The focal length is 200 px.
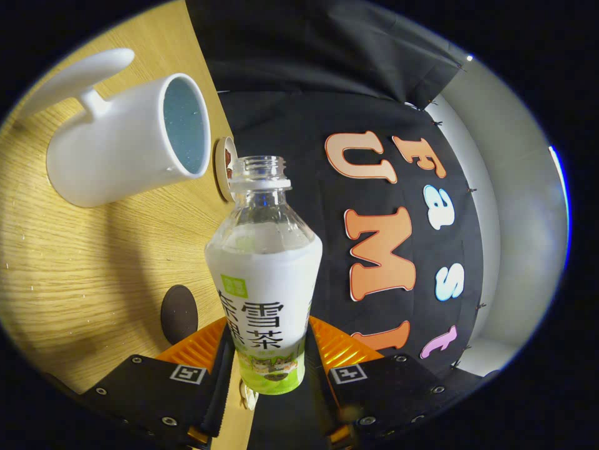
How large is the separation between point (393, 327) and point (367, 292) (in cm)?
23.0

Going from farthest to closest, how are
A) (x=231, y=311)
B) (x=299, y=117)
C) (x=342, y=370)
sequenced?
(x=299, y=117), (x=231, y=311), (x=342, y=370)

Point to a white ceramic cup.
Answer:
(127,150)

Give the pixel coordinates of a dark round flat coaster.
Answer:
[178,314]

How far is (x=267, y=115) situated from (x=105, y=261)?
88.7 centimetres

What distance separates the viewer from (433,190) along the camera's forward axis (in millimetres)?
830

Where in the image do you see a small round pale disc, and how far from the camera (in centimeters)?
(223, 165), 40.9 centimeters

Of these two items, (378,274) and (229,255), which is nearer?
(229,255)

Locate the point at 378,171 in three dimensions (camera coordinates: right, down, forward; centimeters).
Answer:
(33.4, -25.3, 78.5)

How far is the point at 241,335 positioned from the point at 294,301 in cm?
4.2

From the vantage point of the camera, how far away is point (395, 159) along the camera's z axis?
0.825 m

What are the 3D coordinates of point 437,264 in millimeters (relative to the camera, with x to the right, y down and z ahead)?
(615, 186, 737)

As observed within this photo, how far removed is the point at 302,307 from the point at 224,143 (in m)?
0.474

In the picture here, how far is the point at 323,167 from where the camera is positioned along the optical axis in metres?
0.750

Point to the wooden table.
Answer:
(72, 269)

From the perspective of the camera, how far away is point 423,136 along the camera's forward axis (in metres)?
0.936

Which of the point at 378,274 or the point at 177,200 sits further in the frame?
the point at 378,274

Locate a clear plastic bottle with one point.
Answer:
(265,275)

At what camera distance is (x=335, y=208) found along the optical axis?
710 millimetres

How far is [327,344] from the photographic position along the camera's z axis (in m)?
0.098

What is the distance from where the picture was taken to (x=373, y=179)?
769mm

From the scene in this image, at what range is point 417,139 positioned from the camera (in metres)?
0.910
